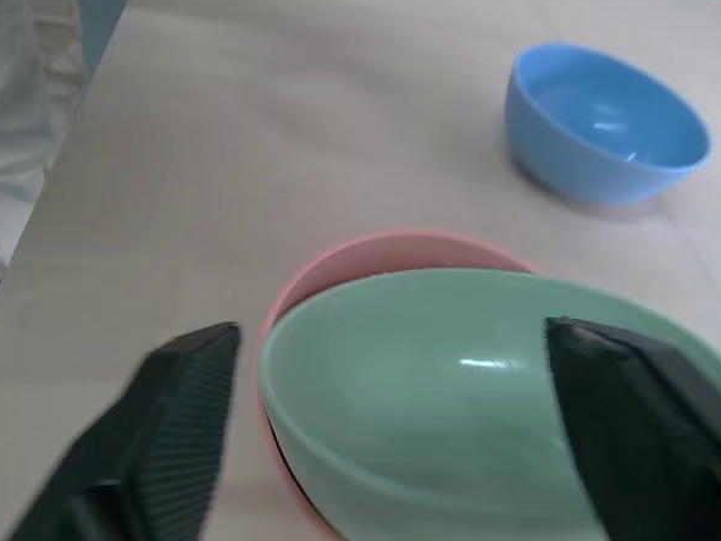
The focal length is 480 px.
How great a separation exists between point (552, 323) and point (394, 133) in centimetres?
23.5

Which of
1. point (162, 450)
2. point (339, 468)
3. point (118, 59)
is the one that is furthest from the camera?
point (118, 59)

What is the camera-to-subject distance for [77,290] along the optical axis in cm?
19.7

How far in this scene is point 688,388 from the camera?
6.5 centimetres

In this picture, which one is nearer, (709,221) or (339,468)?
(339,468)

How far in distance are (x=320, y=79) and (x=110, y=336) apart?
21.9 centimetres

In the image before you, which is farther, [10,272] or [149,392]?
[10,272]

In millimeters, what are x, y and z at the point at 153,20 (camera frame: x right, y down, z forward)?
(-140, -169, 322)

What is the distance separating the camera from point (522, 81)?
0.32 m

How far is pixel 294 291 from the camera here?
0.20m

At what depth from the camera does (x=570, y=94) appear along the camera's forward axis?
1.108 ft

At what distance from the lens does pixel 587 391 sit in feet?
0.26

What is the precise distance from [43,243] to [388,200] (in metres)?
0.17

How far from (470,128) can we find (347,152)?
100 mm

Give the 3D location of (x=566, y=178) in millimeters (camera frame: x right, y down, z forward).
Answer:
(124, -55, 292)

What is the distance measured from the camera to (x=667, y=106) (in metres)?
0.32

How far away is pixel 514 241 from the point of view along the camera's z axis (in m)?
0.28

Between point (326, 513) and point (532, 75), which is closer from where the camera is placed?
point (326, 513)

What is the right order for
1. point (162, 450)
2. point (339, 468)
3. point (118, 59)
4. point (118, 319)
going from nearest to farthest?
point (162, 450)
point (339, 468)
point (118, 319)
point (118, 59)

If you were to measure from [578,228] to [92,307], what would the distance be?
0.887 feet

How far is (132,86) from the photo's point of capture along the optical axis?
0.926ft

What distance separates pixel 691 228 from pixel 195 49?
13.91 inches

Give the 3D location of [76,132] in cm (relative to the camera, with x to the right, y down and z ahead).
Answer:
(-15.2, -7.4, 25.3)
